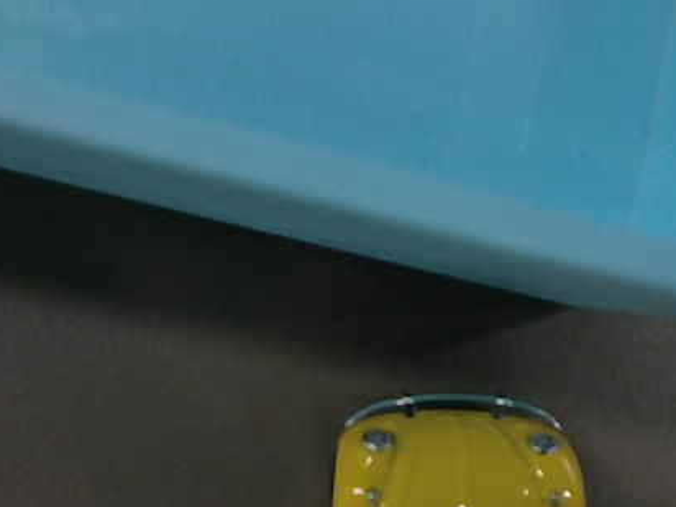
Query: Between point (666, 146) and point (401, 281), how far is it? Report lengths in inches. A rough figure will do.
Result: 3 in.
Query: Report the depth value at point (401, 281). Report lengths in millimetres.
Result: 159 mm.
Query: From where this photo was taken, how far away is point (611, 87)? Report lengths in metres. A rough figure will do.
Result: 0.17 m.
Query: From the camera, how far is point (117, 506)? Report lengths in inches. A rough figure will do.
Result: 6 in.
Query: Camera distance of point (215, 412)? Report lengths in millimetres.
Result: 153 mm.
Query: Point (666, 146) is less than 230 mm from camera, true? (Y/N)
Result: Y.
